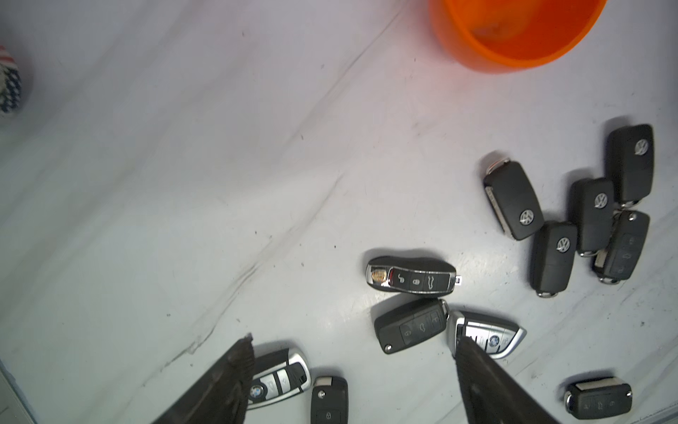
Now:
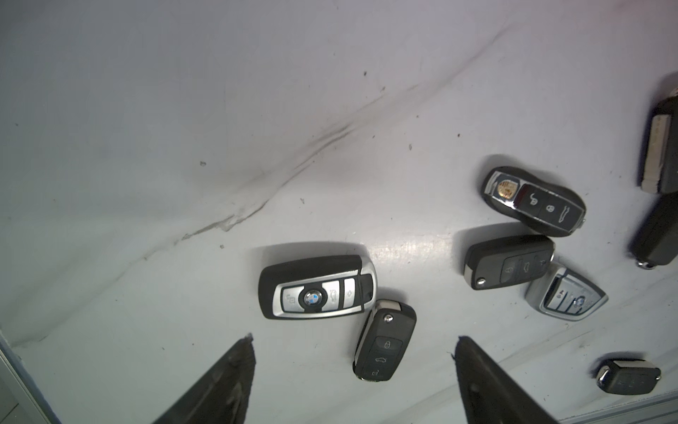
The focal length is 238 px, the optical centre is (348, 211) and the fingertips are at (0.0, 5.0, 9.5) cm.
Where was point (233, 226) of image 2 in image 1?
[196, 349]
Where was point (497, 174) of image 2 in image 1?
[369, 266]
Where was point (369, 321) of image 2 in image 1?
[310, 398]
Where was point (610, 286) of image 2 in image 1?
[530, 316]
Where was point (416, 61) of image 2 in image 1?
[286, 214]
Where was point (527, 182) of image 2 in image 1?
[393, 267]
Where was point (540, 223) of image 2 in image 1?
[415, 293]
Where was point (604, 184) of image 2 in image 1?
[474, 242]
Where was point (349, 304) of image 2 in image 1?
[287, 389]
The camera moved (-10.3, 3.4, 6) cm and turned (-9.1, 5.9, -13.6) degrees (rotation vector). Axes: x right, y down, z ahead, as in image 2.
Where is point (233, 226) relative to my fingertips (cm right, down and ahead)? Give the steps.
Match in image 1: (196, 349)
Lens distortion: small
Corrected for the turn = (196, 349) rotated by (9.1, -5.9, 13.6) degrees = (146, 270)
Shift in x = 146 - 233 = -87 px
Pixels from centre = 146 - 348 = -202 px
Depth = (focal length · move right - pixels from centre · move ahead) / shift = (238 · (-10.3) - (-202) · 6) / (-87) = (-2451.4 - (-1212)) / (-87) = -1239.4 / (-87) = 14.2 cm
Right of the camera = (x - centre x) · depth / focal length = (233 - 348) · 14.2 / 238 = -6.9 cm
Down from the camera = (y - centre y) · depth / focal length = (226 - 211) · 14.2 / 238 = 0.9 cm
From the fingertips = (right, down, depth) - fingertips = (-6.9, 0.9, 14.2) - (0.0, 5.0, 9.5) = (-6.9, -4.1, 4.7) cm
Between the fingers? no
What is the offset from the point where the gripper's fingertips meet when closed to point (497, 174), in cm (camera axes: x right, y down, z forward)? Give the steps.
Match in image 1: (369, 266)
Lens distortion: small
Corrected for the turn = (369, 266) rotated by (9.1, -5.9, 13.6) degrees = (336, 228)
Shift in x = 336 - 497 = -161 px
Pixels from centre = 336 - 348 = -12 px
Depth = (focal length · move right - pixels from centre · move ahead) / shift = (238 · (-10.3) - (-12) · 6) / (-161) = (-2451.4 - (-72)) / (-161) = -2379.4 / (-161) = 14.8 cm
Right of the camera = (x - centre x) · depth / focal length = (497 - 348) · 14.8 / 238 = 9.3 cm
Down from the camera = (y - centre y) · depth / focal length = (174 - 211) · 14.8 / 238 = -2.3 cm
From the fingertips = (right, down, depth) - fingertips = (9.3, -2.3, 14.8) - (0.0, 5.0, 9.5) = (9.3, -7.3, 5.3) cm
Between the fingers? no
